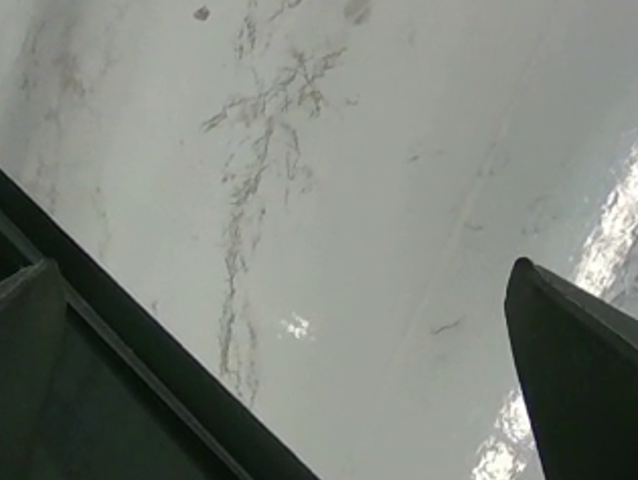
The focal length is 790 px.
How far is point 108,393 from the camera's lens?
0.393 metres

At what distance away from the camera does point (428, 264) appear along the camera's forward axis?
11.18 inches

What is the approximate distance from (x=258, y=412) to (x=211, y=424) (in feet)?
0.108

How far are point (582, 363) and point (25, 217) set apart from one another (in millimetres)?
406

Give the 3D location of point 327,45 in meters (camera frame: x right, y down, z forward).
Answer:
(0.003, -0.079, 0.318)

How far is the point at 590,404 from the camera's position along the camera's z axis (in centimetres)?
11.3

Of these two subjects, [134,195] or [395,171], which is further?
[134,195]

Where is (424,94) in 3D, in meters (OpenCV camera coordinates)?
(0.038, -0.053, 0.287)

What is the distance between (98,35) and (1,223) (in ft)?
0.443

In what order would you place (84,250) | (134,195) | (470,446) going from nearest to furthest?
(470,446) → (134,195) → (84,250)

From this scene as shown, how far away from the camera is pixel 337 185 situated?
1.020 feet

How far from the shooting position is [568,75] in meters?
0.253

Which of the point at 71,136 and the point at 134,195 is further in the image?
the point at 71,136

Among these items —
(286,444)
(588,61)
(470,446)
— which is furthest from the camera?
(286,444)

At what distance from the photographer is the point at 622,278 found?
0.790ft

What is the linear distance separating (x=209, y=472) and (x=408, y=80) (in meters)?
0.187

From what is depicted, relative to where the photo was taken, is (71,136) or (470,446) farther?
(71,136)

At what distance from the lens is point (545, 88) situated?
10.15 inches

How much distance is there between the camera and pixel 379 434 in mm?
294

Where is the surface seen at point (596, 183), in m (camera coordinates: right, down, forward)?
(0.086, -0.018, 0.247)

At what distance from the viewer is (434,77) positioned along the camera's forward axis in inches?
11.22

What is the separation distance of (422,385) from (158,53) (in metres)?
0.211

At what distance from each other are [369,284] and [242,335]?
0.230 feet
